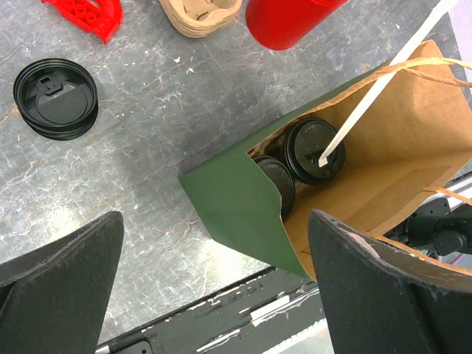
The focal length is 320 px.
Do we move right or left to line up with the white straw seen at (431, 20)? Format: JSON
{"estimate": "right"}

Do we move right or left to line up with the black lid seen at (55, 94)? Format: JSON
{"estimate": "left"}

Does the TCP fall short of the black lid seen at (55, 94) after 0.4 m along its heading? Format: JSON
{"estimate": false}

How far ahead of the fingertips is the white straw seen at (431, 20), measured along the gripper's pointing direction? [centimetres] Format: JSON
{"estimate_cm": 15.5}

